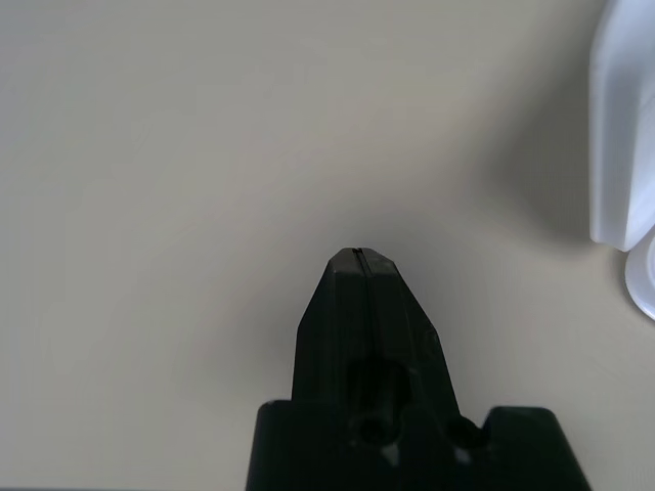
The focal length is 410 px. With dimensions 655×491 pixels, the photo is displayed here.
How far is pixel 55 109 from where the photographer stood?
22.5cm

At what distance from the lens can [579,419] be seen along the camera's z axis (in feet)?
0.39

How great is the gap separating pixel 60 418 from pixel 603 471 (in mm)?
201

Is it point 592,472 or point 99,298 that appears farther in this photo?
point 99,298

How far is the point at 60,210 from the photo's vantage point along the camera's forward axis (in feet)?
0.67

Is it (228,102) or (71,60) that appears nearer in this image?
(228,102)

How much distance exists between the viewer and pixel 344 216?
0.16m

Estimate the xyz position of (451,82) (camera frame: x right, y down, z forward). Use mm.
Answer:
(49, -65, 158)

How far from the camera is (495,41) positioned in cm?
15.6

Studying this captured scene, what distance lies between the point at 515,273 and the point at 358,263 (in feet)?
0.22

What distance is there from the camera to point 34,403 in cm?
17.7

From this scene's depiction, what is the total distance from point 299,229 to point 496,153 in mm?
78

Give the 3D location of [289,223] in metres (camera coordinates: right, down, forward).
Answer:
(-0.015, -0.010, 0.162)

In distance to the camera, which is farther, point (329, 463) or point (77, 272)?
point (77, 272)

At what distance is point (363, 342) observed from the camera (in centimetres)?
7.3

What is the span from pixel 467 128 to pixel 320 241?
0.07 m

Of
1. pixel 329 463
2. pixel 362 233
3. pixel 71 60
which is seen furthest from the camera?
pixel 71 60

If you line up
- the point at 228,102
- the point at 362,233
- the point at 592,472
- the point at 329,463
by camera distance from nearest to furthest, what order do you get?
the point at 329,463, the point at 592,472, the point at 362,233, the point at 228,102

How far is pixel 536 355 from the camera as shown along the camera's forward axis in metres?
0.13

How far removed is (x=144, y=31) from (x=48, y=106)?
2.78 inches

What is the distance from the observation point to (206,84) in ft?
0.64

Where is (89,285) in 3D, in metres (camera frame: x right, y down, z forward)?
(-0.110, 0.018, 0.185)

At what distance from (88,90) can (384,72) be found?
0.17 m
